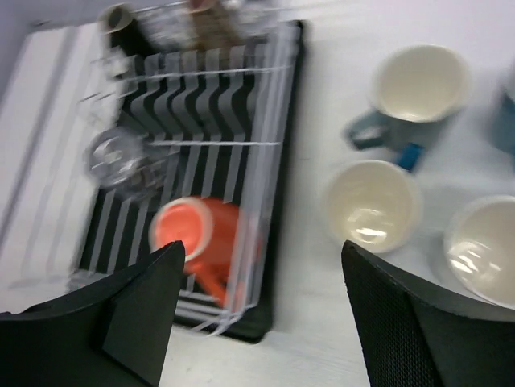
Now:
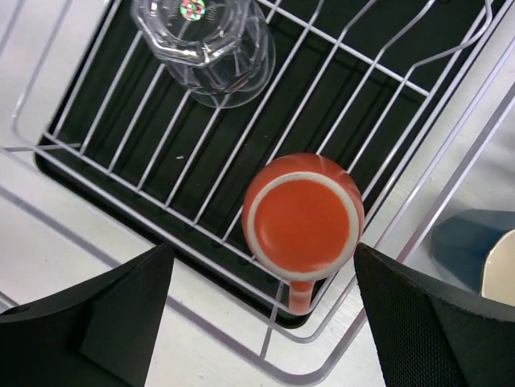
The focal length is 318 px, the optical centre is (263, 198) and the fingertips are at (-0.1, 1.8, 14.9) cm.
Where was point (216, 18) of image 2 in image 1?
[122, 156]
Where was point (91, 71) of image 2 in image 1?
[89, 232]
